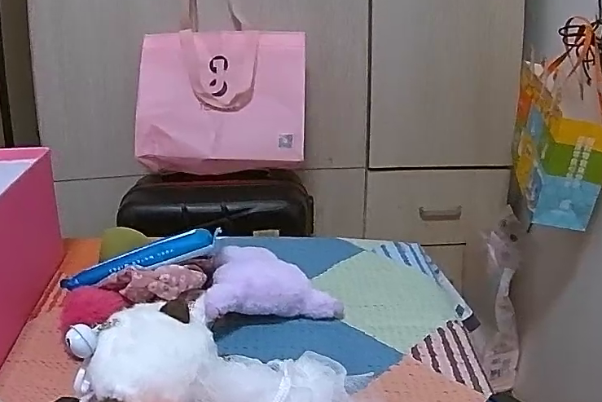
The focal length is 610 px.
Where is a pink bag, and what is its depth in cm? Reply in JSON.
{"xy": [221, 98], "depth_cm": 109.4}
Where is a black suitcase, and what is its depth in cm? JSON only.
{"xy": [252, 201], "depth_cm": 108.9}
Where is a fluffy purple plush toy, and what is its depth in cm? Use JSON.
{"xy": [252, 282], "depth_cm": 45.0}
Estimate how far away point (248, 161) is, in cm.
110.2
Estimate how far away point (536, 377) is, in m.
1.21
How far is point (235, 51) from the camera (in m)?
1.09
